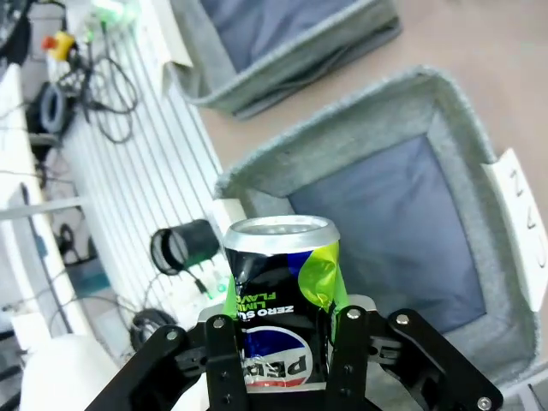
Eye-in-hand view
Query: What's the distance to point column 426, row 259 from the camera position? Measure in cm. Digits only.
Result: 29.5
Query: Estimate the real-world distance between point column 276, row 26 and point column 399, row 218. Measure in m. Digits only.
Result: 0.260
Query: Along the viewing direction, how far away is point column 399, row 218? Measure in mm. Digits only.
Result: 301
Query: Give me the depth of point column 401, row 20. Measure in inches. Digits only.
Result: 10.8
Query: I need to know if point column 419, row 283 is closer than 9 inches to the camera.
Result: no
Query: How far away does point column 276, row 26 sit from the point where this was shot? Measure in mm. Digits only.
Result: 326
